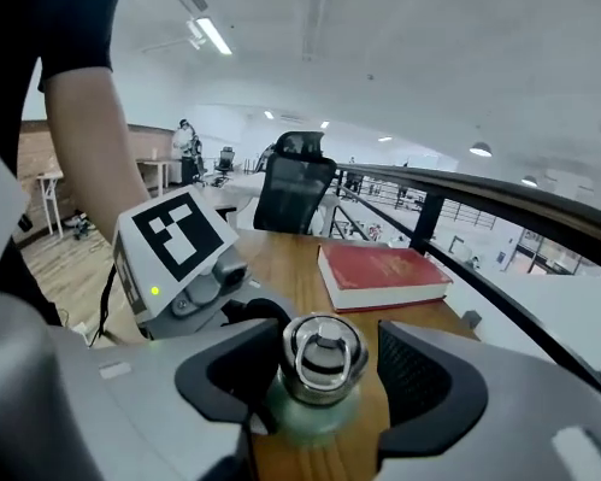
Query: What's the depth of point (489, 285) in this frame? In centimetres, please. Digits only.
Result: 27.0
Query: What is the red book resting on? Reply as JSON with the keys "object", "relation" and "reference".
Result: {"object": "red book", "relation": "on", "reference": "wooden table"}
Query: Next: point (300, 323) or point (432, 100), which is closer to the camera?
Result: point (300, 323)
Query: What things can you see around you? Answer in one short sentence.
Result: I can see a bottle with a metal lid, a red book, a wooden table, a black office chair, a railing, a white block with a black-and-white marker, and a person's arm.
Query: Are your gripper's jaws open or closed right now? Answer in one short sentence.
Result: My gripper's jaws are open.
